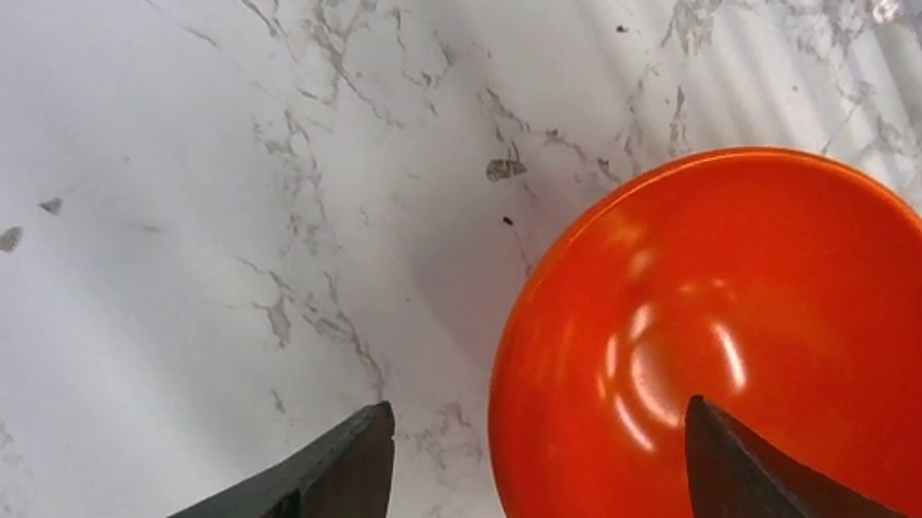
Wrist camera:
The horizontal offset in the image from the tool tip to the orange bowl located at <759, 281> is 0.053 m right.
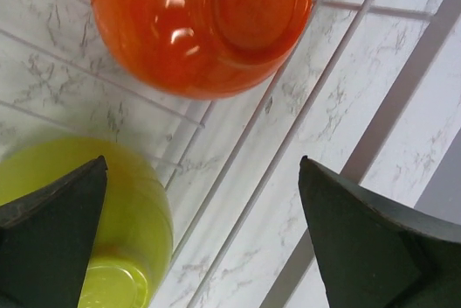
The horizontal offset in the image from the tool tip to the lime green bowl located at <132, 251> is 0.029 m left.
